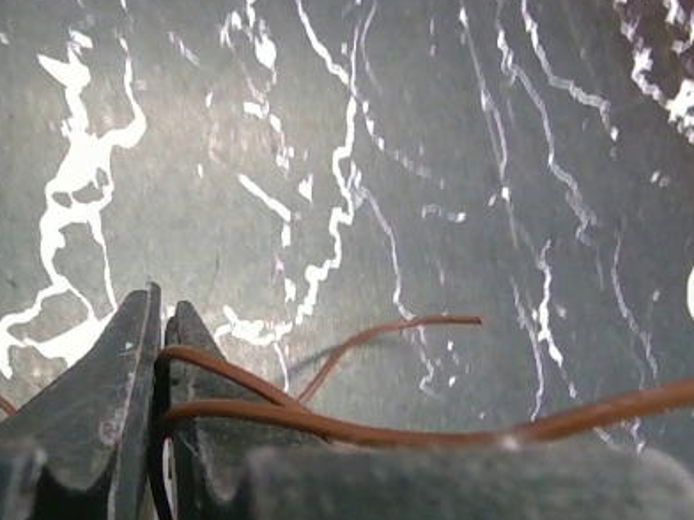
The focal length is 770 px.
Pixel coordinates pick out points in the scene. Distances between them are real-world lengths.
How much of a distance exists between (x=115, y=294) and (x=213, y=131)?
0.053 m

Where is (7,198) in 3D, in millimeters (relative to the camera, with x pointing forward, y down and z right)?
(175, -15, -82)

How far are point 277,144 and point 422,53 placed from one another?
0.059 metres

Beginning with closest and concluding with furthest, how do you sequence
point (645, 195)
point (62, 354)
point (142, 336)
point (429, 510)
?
1. point (429, 510)
2. point (142, 336)
3. point (62, 354)
4. point (645, 195)

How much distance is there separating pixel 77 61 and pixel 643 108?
17.9 cm

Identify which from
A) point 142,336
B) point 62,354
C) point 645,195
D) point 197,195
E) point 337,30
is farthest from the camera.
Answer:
point 645,195

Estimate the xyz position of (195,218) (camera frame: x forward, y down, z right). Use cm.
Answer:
(19.4, -1.1, -3.9)

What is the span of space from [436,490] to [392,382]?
0.170 m

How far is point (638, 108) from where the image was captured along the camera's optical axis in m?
0.267

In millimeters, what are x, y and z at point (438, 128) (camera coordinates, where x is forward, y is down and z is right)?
(233, -39, 25)

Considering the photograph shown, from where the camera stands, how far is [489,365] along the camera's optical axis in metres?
0.217

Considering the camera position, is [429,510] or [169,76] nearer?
[429,510]

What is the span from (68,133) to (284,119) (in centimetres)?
6.0

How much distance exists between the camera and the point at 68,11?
19.5 cm

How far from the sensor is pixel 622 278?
243 mm

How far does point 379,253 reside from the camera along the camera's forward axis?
0.213 m

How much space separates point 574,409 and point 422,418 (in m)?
0.038

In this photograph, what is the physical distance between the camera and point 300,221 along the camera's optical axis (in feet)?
0.676

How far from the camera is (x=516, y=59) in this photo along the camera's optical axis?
253 millimetres

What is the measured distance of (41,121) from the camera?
0.602 feet

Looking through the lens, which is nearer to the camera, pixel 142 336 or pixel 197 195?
pixel 142 336

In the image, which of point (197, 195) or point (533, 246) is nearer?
point (197, 195)

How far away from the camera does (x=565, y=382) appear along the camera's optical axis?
0.737 feet
